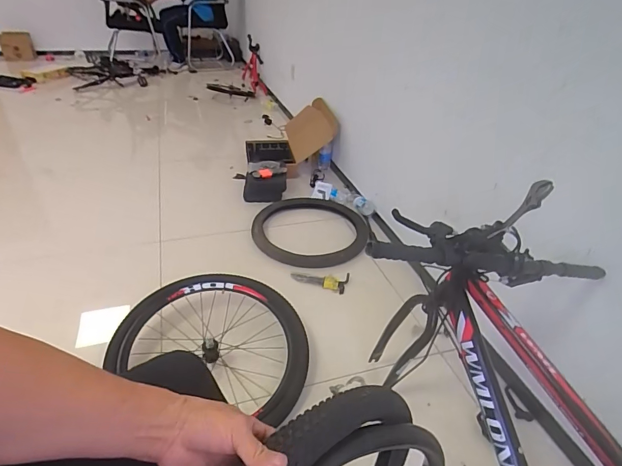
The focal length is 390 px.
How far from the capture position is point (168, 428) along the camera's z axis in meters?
0.389

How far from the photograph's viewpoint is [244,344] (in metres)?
1.110

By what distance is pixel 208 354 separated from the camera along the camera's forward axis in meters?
1.046

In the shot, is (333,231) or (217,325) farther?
(333,231)

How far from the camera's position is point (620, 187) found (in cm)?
81.5

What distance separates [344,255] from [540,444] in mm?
824

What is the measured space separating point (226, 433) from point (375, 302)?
38.37 inches

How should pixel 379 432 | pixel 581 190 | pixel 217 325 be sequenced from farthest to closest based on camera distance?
pixel 217 325 > pixel 581 190 > pixel 379 432

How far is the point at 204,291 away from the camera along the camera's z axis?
123.0cm

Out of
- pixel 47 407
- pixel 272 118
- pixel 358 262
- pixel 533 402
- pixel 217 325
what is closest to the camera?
pixel 47 407

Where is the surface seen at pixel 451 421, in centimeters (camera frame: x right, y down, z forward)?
(36.0, 48.4, 101.0)

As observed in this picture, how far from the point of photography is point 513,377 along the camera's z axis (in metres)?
1.071

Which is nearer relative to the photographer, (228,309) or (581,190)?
(581,190)

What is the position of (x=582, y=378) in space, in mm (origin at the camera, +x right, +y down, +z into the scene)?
(589, 315, 857)

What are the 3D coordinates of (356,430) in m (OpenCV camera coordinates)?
(0.053, 0.234, 0.466)

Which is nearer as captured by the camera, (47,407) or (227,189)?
(47,407)

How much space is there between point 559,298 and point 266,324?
754 mm

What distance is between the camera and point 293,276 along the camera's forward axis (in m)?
1.453

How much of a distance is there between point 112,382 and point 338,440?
0.244m

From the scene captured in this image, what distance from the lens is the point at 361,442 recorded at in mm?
470

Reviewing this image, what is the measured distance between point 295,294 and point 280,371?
384mm

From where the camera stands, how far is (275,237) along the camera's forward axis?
1.688 metres

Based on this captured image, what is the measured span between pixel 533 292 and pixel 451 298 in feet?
0.820
